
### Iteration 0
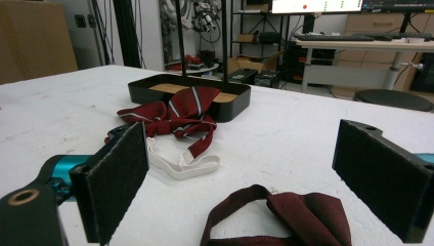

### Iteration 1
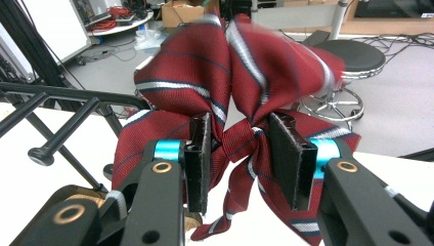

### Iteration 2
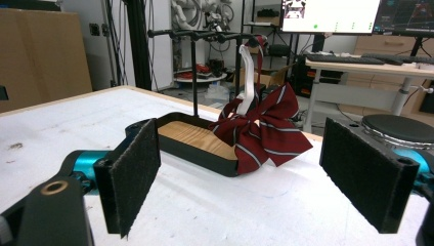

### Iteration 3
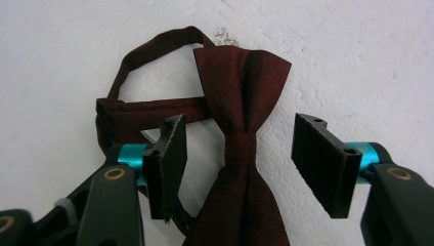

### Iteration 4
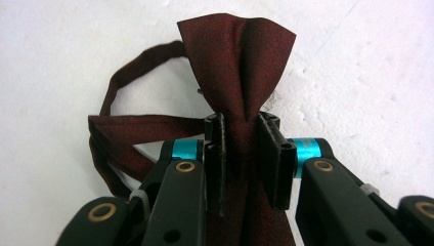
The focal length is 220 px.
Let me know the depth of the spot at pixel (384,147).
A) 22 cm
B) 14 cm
B

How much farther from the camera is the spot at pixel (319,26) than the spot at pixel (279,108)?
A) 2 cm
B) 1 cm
A

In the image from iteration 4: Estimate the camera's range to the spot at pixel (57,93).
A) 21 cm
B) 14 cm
B

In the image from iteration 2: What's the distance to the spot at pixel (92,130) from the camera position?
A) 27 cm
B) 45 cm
B

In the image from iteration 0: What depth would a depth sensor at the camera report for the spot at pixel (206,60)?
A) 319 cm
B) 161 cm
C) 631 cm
A

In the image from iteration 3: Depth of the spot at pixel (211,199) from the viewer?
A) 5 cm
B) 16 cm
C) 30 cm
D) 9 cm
D

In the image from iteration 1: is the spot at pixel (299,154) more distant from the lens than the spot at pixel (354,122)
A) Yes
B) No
B

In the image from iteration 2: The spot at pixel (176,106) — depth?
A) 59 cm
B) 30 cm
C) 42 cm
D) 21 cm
A

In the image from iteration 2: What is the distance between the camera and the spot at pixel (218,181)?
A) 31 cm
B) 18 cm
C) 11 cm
A

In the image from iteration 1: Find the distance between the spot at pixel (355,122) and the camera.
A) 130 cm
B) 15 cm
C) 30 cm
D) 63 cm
A

